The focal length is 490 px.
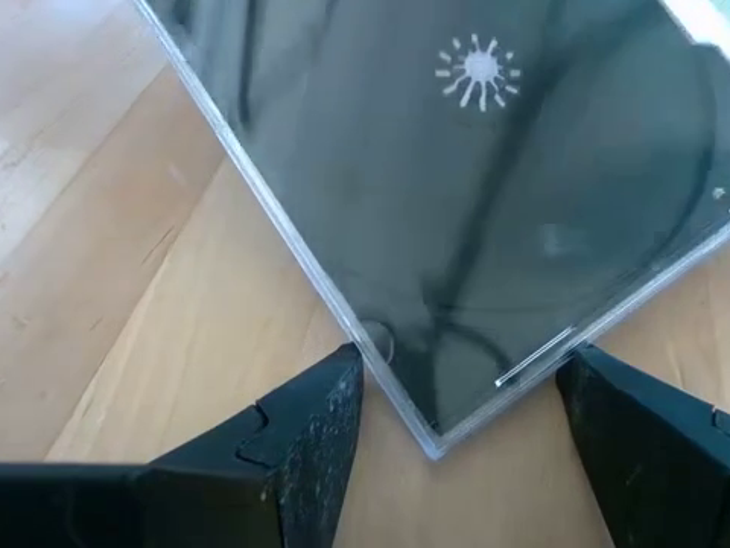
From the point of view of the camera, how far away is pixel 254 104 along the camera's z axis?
4.94 inches

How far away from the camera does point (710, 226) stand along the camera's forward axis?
0.102 m

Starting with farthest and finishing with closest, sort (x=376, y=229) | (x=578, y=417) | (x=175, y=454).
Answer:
(x=376, y=229) → (x=578, y=417) → (x=175, y=454)

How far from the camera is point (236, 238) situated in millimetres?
127

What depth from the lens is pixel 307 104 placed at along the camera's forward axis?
0.405 ft

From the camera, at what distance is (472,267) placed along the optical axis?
0.106 m

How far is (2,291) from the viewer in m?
0.128

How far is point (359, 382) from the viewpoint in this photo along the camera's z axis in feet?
0.323

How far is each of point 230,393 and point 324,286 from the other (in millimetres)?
29

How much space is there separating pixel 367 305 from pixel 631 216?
0.062 meters

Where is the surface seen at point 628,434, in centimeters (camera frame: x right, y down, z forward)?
(4.1, 2.5, 7.2)

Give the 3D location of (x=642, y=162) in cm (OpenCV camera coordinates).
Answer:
(6.4, -2.6, 10.9)

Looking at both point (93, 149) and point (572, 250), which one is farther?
point (93, 149)

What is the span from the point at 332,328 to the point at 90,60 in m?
0.147

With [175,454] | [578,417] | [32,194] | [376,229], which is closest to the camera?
[175,454]

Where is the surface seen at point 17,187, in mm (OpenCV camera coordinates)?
(-100, -25, 149)

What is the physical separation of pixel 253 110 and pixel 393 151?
37mm

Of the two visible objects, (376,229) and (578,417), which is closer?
(578,417)

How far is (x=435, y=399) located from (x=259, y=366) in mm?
38

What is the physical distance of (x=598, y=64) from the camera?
11.5 centimetres

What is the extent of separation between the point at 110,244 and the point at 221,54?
0.056 metres

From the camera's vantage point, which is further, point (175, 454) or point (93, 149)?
point (93, 149)

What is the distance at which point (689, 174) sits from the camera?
0.349 feet
